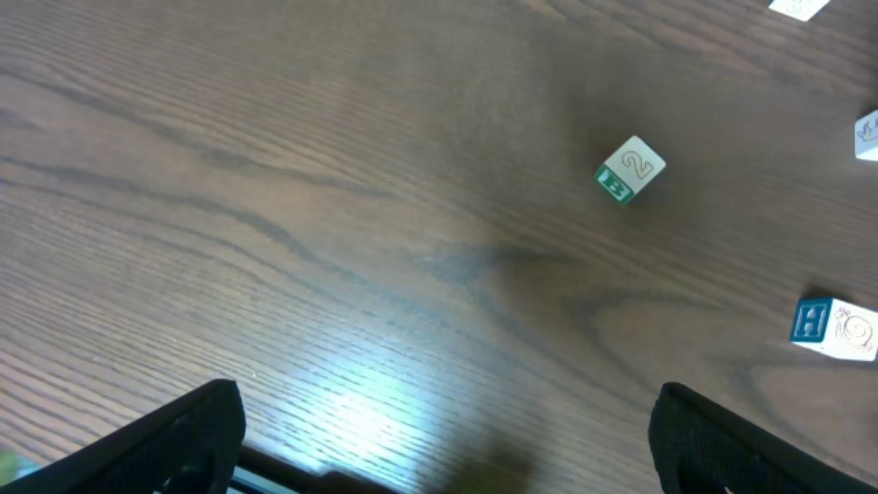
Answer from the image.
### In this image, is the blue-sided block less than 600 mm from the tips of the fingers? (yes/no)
Yes.

